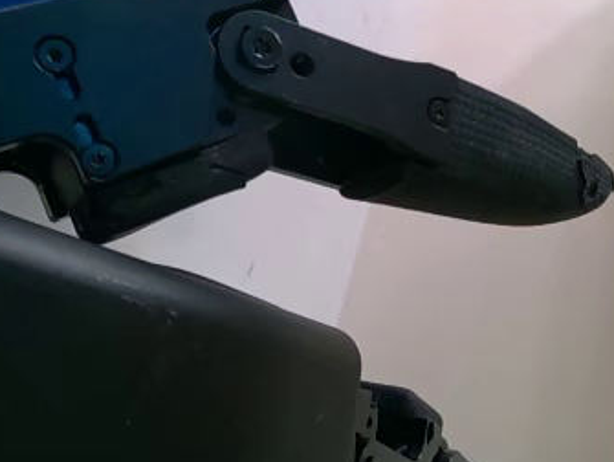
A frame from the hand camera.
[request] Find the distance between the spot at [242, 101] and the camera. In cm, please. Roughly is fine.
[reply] 8cm
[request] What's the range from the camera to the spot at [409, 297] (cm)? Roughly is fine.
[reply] 55cm
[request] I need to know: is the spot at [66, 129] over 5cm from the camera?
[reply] yep
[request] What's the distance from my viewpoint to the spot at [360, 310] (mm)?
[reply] 558mm
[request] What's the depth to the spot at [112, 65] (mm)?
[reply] 77mm
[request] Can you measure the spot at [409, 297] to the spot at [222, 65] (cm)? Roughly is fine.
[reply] 48cm
